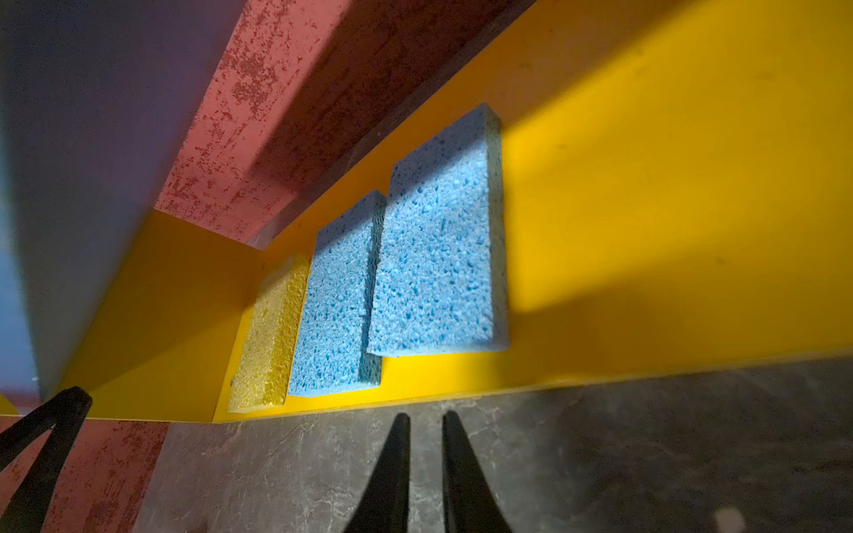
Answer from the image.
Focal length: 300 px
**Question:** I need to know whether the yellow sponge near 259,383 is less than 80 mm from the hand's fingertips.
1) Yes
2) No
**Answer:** 2

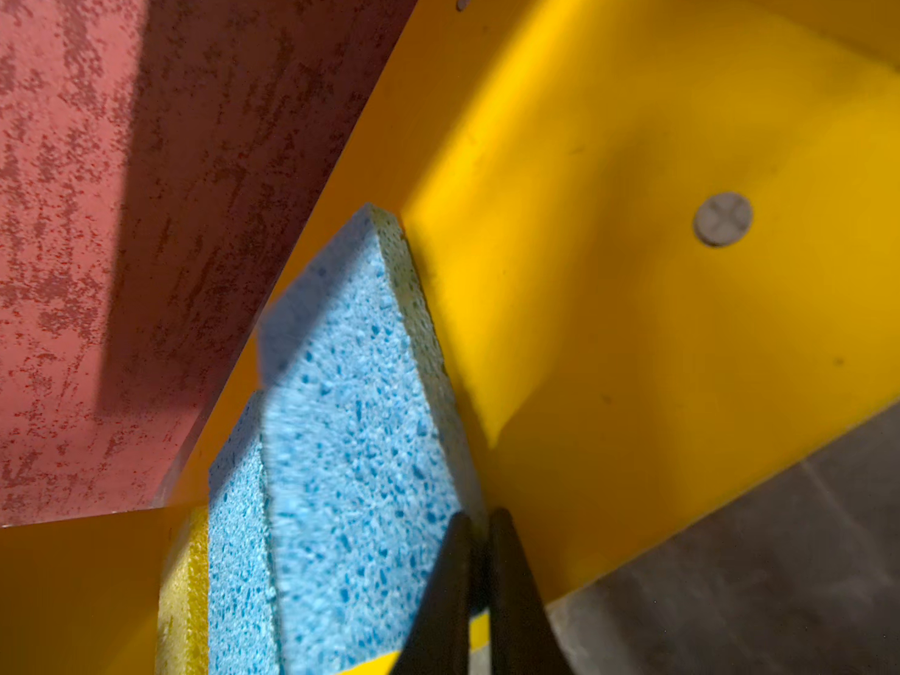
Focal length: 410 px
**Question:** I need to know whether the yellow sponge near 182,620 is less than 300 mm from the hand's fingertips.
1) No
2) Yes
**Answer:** 2

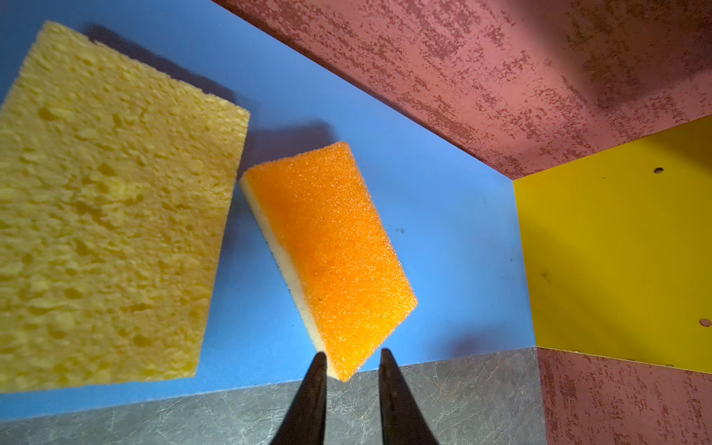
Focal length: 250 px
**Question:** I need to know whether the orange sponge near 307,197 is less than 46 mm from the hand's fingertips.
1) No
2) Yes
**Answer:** 1

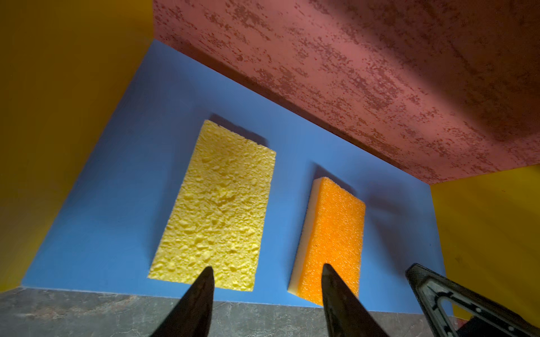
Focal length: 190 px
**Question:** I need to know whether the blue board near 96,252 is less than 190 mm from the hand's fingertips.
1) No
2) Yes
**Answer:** 2

